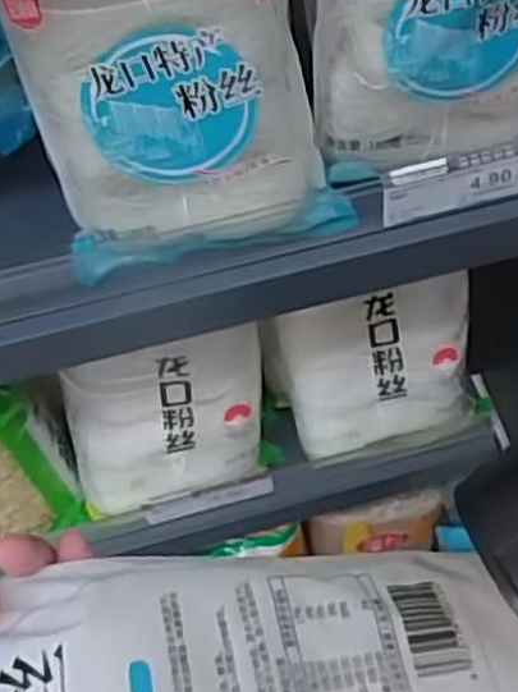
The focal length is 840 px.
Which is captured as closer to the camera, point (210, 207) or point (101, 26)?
point (101, 26)

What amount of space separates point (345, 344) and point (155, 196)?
23.8 centimetres

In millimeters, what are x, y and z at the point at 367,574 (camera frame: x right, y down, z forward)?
(38, 79, 306)

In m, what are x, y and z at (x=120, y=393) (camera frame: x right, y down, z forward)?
(-0.100, 0.033, 0.623)

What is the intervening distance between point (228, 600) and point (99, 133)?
0.787ft

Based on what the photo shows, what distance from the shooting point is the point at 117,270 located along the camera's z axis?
47.7cm

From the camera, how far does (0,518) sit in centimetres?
65.8

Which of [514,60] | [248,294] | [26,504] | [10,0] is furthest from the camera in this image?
[26,504]

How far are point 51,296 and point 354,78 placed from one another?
8.11 inches

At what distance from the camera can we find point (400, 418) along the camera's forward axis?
2.284 ft

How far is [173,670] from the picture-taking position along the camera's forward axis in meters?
0.261

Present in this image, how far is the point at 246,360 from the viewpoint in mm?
629

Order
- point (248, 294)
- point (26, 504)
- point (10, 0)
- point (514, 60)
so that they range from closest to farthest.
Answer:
point (10, 0)
point (514, 60)
point (248, 294)
point (26, 504)

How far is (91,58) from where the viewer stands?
389 mm

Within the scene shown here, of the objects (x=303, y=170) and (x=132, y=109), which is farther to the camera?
(x=303, y=170)

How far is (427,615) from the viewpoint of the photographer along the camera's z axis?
299mm

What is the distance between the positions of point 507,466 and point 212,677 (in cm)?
11.9

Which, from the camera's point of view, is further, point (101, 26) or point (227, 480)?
point (227, 480)

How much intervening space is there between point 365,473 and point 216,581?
45.1cm

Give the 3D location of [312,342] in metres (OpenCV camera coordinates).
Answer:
(0.041, -0.004, 0.643)

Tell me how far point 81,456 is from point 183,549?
0.407 feet

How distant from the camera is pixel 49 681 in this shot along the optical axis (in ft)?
0.818

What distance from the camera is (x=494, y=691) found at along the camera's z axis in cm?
29.2
